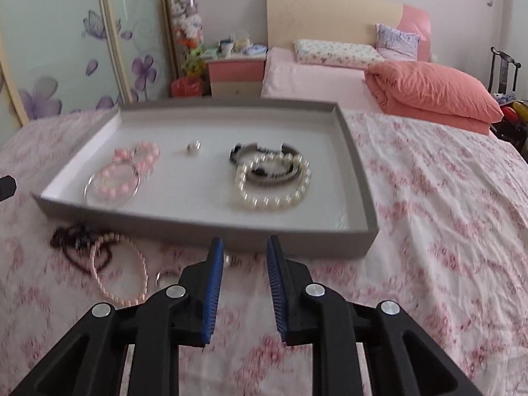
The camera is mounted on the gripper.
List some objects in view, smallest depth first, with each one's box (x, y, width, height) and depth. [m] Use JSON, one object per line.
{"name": "dark brown hair tie", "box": [50, 224, 64, 51], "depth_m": 0.186}
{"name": "pink beaded bracelet", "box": [89, 233, 59, 74], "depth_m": 0.188}
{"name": "white pearl bracelet", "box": [234, 152, 77, 58], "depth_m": 0.210}
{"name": "white tray", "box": [34, 98, 344, 159], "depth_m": 0.226}
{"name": "silver bangle", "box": [230, 143, 71, 44], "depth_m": 0.230}
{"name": "pink beaded bracelet", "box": [84, 142, 76, 62], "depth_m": 0.243}
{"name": "silver ring", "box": [186, 141, 15, 14], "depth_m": 0.283}
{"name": "floral pillow", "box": [295, 39, 90, 30], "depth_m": 1.504}
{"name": "floral pillow", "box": [376, 24, 45, 37], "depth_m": 1.520}
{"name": "pink nightstand", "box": [205, 53, 61, 45], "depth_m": 1.796}

